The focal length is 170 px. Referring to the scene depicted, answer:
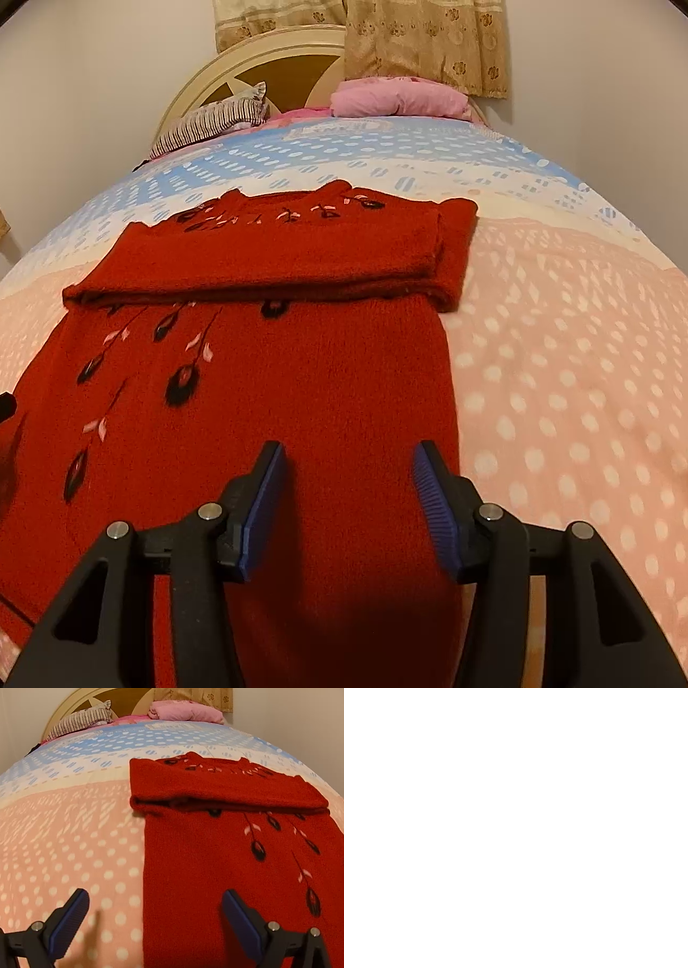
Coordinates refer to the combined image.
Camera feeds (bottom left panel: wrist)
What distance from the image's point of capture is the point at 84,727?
1129mm

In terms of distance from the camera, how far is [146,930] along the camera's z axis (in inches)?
4.42

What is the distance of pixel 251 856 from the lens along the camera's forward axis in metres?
0.164

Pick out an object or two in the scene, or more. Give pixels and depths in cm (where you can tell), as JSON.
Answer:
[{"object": "cream headboard", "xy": [92, 691]}, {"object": "red knitted sweater", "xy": [203, 864], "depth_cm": 15.7}, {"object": "pink pillow", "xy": [186, 711], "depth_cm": 106.8}, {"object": "striped pillow", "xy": [81, 721], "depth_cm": 110.6}]

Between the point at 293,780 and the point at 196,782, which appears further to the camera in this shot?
the point at 293,780

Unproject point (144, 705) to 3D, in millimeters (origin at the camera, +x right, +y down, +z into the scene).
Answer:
(-223, -1217, 1353)

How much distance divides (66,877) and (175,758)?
329 millimetres

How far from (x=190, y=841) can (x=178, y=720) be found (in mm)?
1214

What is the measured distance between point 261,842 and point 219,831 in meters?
0.053

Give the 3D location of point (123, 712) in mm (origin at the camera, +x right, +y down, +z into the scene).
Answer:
(-445, -1162, 1366)

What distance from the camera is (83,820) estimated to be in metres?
0.215

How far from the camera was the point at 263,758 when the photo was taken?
47.3cm

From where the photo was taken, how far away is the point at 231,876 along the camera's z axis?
147mm

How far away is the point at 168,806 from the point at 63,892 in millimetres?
156

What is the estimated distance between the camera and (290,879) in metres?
0.141

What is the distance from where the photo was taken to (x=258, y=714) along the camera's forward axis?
59.42 inches

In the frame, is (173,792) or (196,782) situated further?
(196,782)

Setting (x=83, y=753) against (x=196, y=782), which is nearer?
(x=196, y=782)
